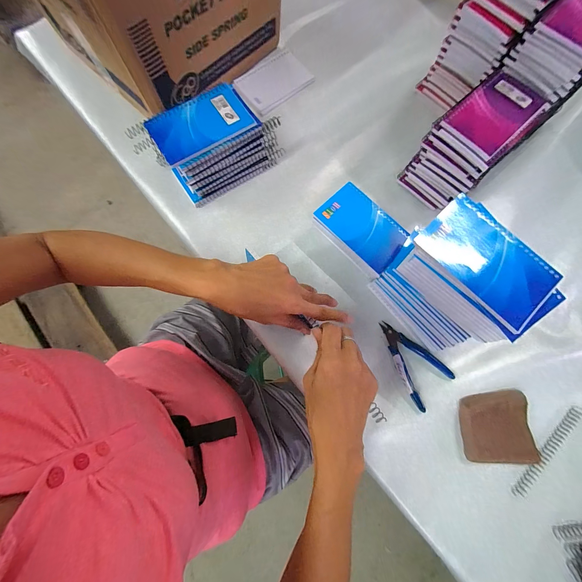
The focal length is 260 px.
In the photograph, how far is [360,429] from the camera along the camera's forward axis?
252mm

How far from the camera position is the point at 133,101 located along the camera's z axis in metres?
0.473

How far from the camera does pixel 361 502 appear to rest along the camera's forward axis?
1090 millimetres

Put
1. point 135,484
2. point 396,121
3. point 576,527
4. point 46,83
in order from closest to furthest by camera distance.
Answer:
1. point 135,484
2. point 576,527
3. point 396,121
4. point 46,83

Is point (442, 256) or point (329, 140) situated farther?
point (329, 140)

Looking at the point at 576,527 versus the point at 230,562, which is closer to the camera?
the point at 576,527

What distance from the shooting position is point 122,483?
0.646ft

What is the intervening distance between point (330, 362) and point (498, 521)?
331mm

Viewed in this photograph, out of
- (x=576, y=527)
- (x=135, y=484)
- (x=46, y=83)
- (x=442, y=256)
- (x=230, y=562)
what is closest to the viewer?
(x=135, y=484)

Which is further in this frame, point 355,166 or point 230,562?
point 230,562

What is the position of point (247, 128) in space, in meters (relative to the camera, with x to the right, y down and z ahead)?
(-0.060, -0.225, 0.364)

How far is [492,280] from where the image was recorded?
26.4 centimetres

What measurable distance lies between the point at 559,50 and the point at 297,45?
0.428 metres

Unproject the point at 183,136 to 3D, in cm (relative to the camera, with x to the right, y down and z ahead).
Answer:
(-14.7, -21.3, 36.3)

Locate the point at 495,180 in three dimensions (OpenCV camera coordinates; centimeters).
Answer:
(35.5, -19.2, 45.6)

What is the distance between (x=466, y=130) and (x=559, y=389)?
1.266ft

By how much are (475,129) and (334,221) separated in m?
0.221

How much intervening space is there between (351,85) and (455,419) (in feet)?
1.959

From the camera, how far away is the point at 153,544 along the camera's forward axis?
0.619 feet

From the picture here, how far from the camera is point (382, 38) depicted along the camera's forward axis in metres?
0.536

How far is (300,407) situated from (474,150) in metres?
0.508

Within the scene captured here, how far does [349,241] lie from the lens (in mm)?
376

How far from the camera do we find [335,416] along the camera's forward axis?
0.242 meters
